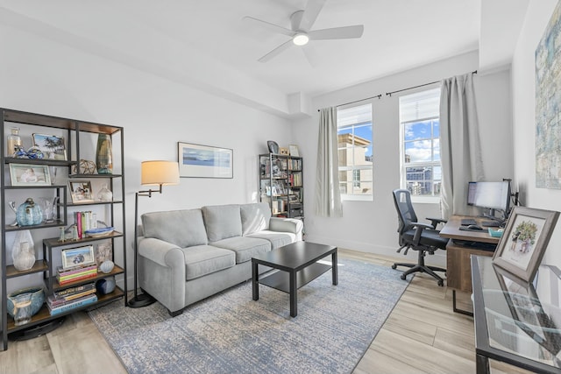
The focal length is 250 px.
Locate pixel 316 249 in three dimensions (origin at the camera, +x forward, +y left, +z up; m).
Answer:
(2.72, -0.40, -0.69)

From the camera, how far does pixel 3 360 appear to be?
164cm

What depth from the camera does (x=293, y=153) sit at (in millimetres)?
4793

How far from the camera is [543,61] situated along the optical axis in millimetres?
1473

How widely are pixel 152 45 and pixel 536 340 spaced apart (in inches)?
140

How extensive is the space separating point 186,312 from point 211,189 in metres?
1.80

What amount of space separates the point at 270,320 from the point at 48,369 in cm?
149

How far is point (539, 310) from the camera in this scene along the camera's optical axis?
0.90 meters

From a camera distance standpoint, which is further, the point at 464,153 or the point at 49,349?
the point at 464,153

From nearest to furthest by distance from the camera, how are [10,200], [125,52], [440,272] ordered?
1. [10,200]
2. [125,52]
3. [440,272]

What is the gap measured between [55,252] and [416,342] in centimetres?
319

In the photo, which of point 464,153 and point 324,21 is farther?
point 464,153

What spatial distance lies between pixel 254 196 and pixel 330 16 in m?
2.83

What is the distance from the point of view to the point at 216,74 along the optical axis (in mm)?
3346

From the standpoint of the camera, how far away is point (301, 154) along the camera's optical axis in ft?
16.2

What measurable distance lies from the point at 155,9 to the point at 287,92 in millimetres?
2520

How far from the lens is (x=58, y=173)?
2297 mm

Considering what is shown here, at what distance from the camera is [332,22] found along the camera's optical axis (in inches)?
103

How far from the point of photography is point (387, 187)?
154 inches

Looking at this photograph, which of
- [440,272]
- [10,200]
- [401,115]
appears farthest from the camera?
[401,115]

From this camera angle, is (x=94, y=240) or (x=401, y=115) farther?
(x=401, y=115)

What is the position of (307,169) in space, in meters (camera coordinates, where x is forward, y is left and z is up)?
(4.89, -0.53, 0.35)

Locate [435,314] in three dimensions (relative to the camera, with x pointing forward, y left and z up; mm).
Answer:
(2164, -1366, -1122)
